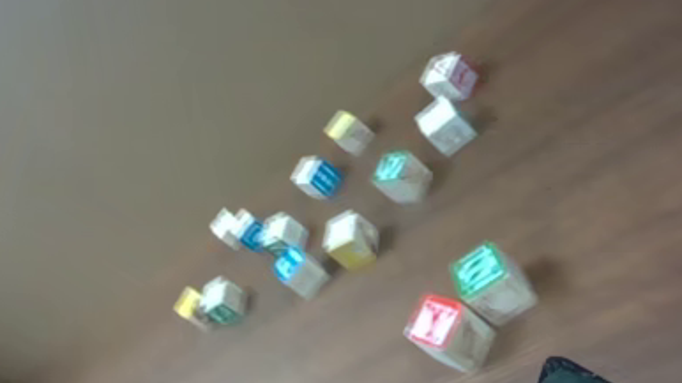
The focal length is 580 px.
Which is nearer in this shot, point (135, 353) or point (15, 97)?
point (15, 97)

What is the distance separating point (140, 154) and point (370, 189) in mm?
328

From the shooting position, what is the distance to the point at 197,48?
62.4cm

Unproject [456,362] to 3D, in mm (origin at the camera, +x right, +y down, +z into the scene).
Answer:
(64, 97, 342)

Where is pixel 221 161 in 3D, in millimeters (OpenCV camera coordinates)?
(-153, -38, 719)

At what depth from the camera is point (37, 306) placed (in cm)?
89.1

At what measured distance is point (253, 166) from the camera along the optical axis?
72.5 cm

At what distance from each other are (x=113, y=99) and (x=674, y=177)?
0.565 metres

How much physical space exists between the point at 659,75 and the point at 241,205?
510 mm

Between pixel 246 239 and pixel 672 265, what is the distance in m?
0.426

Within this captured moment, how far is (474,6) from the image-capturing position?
60.7cm

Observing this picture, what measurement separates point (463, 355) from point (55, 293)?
2.465ft

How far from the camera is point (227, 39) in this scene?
619 mm

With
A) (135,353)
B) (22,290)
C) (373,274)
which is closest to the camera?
(373,274)

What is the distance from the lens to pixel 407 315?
0.414 metres

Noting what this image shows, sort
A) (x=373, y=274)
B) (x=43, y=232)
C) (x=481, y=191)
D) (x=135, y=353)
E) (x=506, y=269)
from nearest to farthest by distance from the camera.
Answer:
(x=506, y=269), (x=481, y=191), (x=373, y=274), (x=135, y=353), (x=43, y=232)

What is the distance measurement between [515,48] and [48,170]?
58.6cm

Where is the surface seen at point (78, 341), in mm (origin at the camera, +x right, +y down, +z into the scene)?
(-439, 253, 914)

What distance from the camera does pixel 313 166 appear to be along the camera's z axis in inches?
23.67

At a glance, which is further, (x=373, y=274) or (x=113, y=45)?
(x=113, y=45)

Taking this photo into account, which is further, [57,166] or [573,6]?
[57,166]

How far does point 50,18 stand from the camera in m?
0.594

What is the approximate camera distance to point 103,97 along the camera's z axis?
0.657 m
